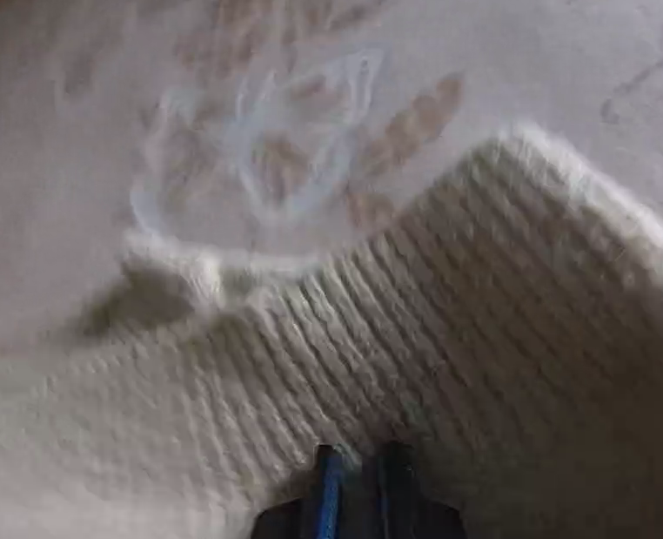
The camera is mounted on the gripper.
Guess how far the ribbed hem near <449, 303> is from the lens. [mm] 109 mm
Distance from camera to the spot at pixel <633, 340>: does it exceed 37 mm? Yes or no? yes
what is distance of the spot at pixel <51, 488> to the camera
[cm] 13.8 cm
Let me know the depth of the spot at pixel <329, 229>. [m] 0.157 m
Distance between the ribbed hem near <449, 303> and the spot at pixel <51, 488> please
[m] 0.127 m
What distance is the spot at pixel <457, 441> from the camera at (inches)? 4.1 in
